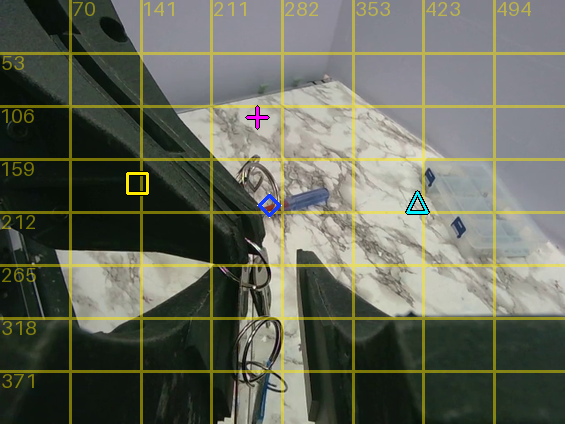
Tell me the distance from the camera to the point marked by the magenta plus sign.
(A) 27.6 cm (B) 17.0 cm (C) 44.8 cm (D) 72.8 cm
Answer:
D
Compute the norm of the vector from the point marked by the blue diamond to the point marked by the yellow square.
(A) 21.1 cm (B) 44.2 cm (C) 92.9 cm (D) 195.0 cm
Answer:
B
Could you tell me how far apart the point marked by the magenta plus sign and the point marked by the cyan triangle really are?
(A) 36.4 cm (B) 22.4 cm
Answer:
A
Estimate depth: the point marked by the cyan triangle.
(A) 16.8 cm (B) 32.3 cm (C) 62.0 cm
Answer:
C
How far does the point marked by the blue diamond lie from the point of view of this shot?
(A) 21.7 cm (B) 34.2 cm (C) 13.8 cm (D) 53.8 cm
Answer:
D
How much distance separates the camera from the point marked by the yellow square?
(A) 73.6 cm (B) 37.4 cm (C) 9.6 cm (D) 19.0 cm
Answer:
C
